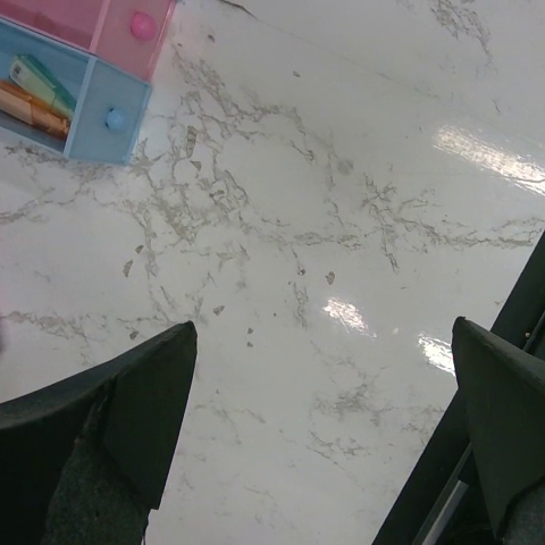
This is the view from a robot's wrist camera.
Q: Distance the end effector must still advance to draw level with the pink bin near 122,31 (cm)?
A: 26.2 centimeters more.
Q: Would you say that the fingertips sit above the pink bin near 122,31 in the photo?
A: No.
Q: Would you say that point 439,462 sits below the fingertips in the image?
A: Yes.
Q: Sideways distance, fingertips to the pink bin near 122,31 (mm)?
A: I'd say 148 millimeters to the left.
